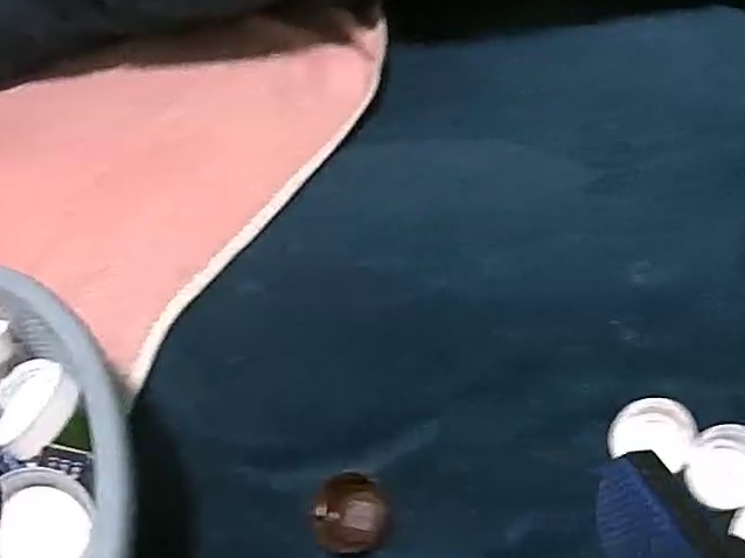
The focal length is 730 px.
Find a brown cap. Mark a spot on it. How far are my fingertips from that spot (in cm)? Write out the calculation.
Where the fingertips would meet: at (293, 468), depth ≈ 12.9 cm
Brown cap: at (353, 514), depth ≈ 24.9 cm
Forward = object depth - fingertip depth = 24.9 - 12.9 = 12.0 cm
Right of the fingertips ≈ 2.3 cm
Down from the fingertips ≈ 5.2 cm
Straight-line distance = √(forward² + right² + down²) = √(12.0² + 2.3² + 5.2²) = 13.3 cm
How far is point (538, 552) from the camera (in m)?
0.226
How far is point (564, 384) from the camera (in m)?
0.271
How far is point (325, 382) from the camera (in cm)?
30.7
